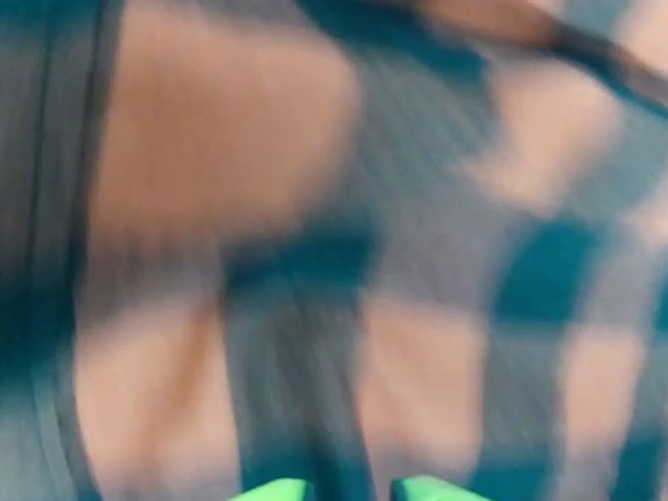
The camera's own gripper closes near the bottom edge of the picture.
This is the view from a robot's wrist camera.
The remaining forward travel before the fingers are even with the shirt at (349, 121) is 3 inches.
